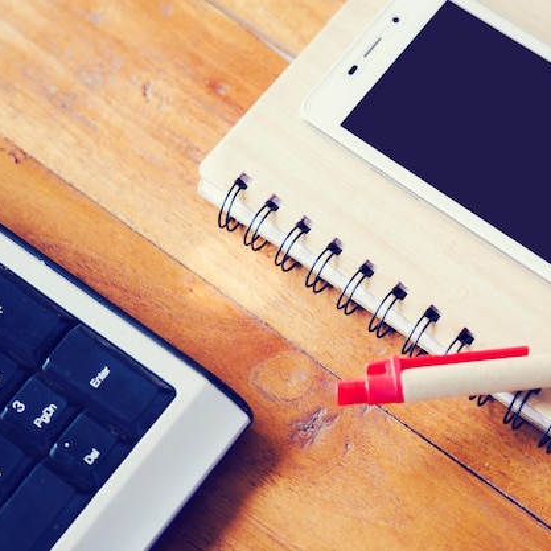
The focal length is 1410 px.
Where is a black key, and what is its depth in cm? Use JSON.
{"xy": [109, 381], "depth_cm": 41.1}
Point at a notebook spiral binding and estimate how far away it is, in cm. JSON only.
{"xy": [416, 328], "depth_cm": 43.6}
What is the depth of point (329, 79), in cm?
44.7
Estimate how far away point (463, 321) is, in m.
0.431
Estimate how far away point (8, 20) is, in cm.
47.6
